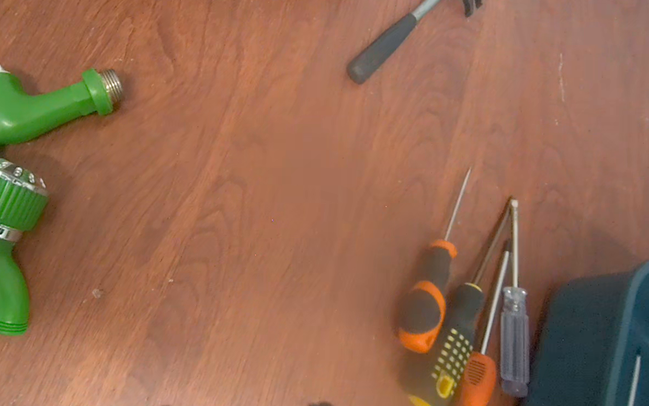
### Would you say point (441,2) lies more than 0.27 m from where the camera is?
yes

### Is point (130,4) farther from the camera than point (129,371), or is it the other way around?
point (130,4)

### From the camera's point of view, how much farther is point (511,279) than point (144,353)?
0.134 m

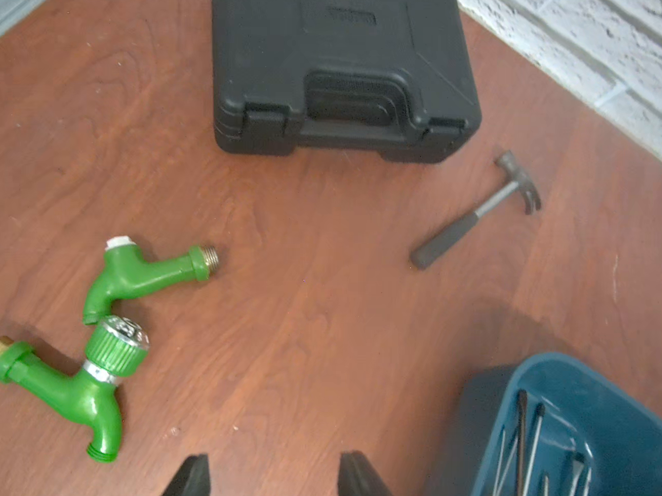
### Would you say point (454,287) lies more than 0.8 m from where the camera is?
no

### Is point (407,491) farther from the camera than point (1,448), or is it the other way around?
point (407,491)

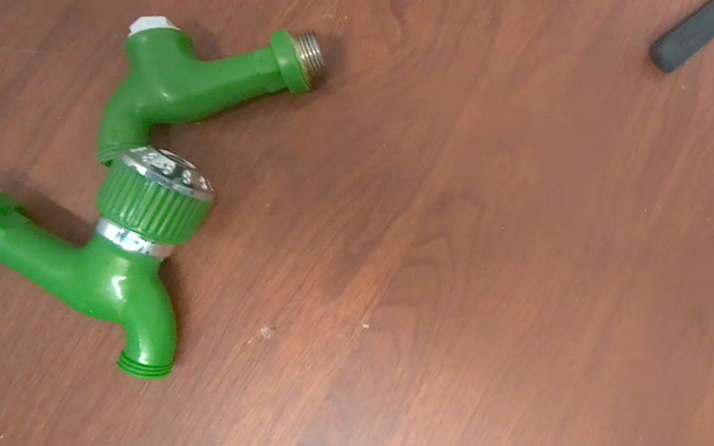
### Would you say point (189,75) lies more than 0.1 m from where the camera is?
yes

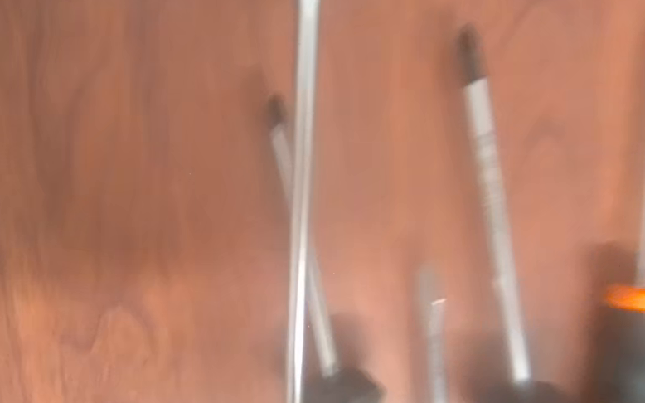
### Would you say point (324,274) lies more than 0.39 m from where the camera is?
no

